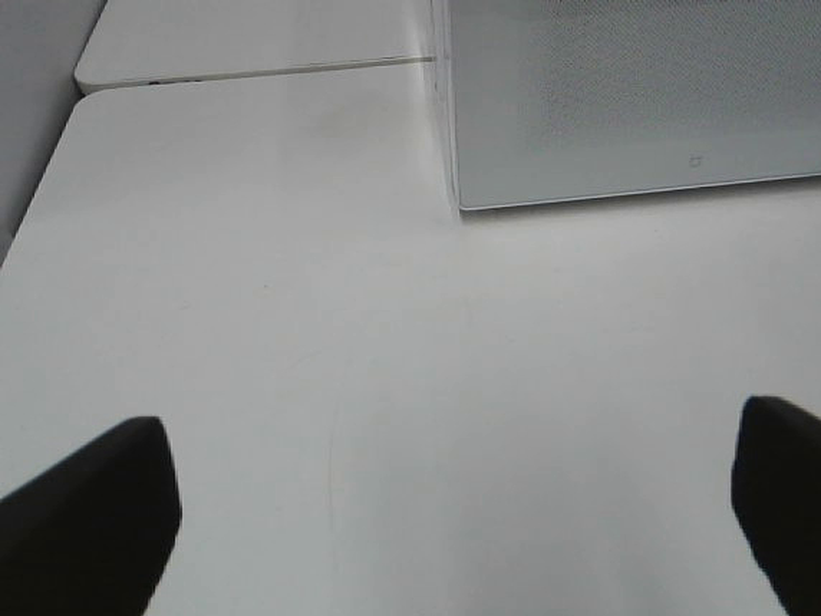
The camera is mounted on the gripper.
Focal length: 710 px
### Which side of the fingers is the microwave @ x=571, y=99 on, and how far over? Tell me briefly.
Probably 0.081m right.

### How far is the microwave in front of your fingers, counting only the direction they point? Tell me briefly.
About 0.382m, forward only.

### Point the gripper at the microwave: going by the camera picture, up or down? Tell me briefly.
Head up to aim at the microwave.

